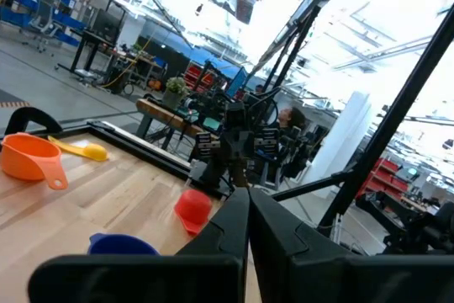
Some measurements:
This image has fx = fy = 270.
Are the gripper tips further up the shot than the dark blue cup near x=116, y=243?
yes
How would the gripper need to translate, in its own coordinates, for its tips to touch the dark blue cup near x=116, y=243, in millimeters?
left: 141 millimeters, then down: 155 millimeters, then forward: 170 millimeters
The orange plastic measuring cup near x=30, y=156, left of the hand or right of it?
left
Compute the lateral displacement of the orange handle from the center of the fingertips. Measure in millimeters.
left: 277 millimeters
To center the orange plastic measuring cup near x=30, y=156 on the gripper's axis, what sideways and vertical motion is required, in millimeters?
left: 303 millimeters, then down: 86 millimeters
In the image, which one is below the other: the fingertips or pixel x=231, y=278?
pixel x=231, y=278
